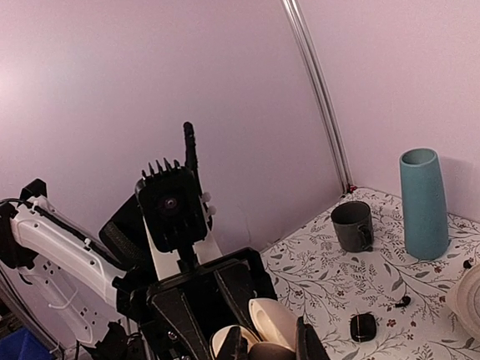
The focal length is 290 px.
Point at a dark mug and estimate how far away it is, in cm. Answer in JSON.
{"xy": [346, 228], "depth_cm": 58.3}
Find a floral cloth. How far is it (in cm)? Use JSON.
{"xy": [421, 352], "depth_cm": 35.1}
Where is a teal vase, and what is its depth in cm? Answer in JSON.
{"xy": [421, 182], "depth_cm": 43.9}
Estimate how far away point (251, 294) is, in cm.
16.1
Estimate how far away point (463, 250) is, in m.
0.486
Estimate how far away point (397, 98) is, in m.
0.585
